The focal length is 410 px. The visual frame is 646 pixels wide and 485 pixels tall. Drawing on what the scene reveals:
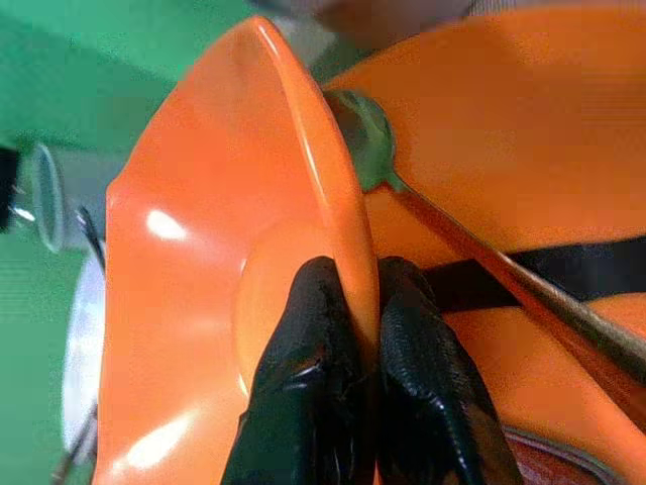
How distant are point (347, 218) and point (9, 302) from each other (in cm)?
57.6

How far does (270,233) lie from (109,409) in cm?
11.9

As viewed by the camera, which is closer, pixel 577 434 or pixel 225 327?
pixel 577 434

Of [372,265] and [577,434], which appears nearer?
[372,265]

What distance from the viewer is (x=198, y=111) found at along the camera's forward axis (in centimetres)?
15.0

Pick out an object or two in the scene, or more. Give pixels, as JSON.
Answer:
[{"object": "spoon", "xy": [474, 253]}]

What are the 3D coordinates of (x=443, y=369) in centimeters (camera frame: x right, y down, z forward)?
(1.8, 1.9, 6.0)

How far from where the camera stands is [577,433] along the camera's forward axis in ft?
0.363

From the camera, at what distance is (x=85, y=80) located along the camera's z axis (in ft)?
1.081

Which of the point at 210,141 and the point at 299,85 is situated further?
the point at 210,141

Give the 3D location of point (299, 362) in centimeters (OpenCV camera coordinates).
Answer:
(-0.4, 1.8, 6.1)

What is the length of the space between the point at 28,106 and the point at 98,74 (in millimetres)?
96

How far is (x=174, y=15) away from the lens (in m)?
0.263

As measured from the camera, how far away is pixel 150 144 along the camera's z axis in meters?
0.173

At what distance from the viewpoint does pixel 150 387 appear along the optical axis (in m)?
0.197

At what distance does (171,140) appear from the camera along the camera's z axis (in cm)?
16.8

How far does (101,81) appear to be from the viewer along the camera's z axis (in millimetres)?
331

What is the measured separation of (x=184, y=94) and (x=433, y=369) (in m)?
0.130
